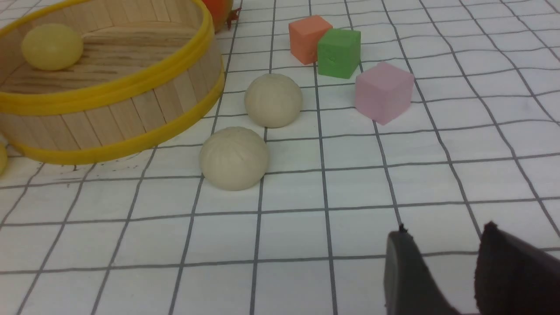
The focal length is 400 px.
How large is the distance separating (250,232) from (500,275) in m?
0.185

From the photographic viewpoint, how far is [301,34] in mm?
395

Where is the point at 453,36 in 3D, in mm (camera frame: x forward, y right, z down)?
(425, 175, -137)

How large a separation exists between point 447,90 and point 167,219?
263mm

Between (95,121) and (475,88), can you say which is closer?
(95,121)

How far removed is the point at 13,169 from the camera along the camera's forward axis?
36.2 cm

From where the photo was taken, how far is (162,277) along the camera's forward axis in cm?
25.2

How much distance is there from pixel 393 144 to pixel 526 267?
23.1 cm

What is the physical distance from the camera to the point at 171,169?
0.323 meters

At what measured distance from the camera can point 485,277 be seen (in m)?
0.105

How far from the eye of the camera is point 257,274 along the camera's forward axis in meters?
0.240

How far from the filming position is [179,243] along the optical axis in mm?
268

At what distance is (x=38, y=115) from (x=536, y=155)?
0.374 m

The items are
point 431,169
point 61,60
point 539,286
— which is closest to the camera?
point 539,286

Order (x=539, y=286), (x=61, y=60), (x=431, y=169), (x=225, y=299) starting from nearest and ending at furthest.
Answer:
(x=539, y=286) < (x=225, y=299) < (x=431, y=169) < (x=61, y=60)

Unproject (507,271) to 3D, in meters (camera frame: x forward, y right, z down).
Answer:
(0.093, 0.051, 0.025)

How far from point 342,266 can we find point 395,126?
145 mm

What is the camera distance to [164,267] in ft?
0.842

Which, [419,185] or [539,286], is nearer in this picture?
[539,286]

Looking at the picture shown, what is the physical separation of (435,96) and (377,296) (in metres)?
0.204

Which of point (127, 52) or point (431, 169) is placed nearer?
point (431, 169)

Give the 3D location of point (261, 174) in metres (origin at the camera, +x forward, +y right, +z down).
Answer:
(0.292, -0.020, 0.007)

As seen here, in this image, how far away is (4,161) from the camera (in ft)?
1.152
